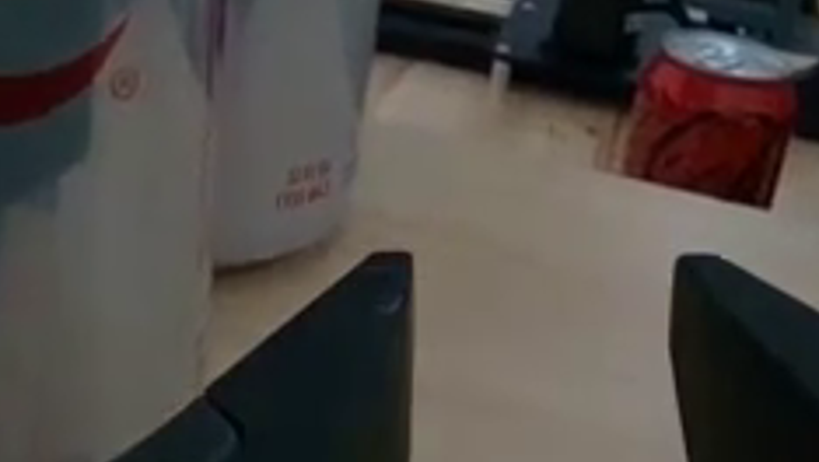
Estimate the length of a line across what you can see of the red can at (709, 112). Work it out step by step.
True span ≈ 6.0 cm
Opposite edges: (639, 95), (791, 133)
Apparent span = sqrt((791 - 639)^2 + (133 - 95)^2) = 157 px
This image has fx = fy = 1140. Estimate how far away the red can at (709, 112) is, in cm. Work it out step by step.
Distance from the camera = focal length * true span / apparent span = 1140 * 6.0 / 157 = 43.6 cm
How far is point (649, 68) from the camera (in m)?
0.444
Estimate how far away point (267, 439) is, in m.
0.069
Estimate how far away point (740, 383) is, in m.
0.087
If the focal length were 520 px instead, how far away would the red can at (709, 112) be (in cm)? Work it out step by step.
Distance from the camera = focal length * true span / apparent span = 520 * 6.0 / 157 = 19.9 cm
